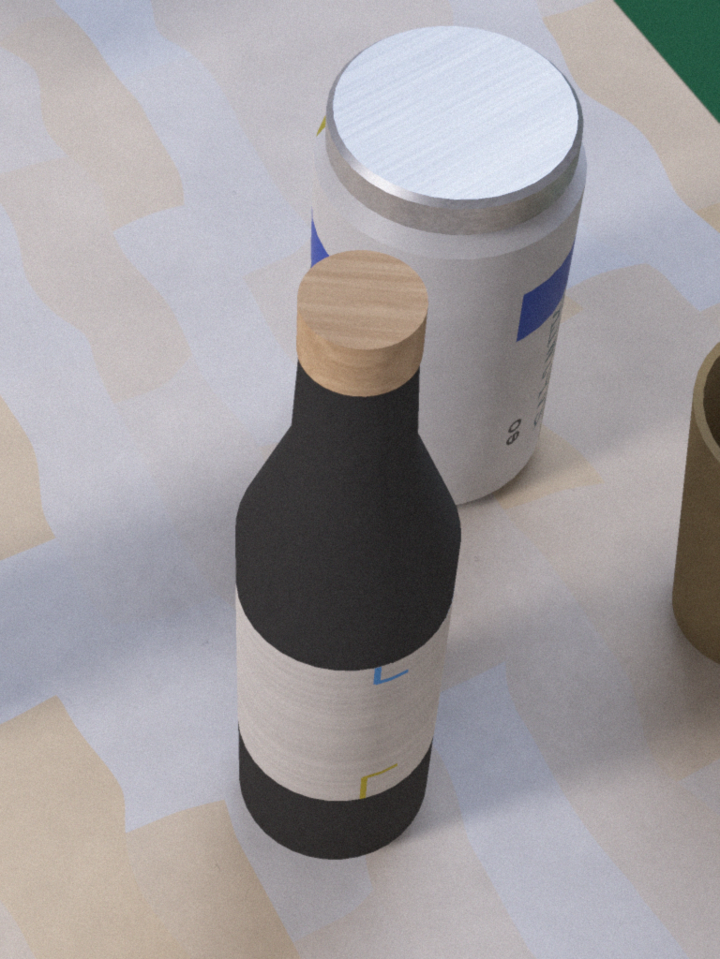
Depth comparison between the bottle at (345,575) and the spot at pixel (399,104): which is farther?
spot at pixel (399,104)
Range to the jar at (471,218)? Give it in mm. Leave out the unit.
602
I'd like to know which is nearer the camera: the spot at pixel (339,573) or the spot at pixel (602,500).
spot at pixel (339,573)
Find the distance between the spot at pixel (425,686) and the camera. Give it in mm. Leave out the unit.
578
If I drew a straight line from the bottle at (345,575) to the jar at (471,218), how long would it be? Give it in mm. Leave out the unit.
134
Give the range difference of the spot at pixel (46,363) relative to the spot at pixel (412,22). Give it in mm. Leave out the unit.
-114
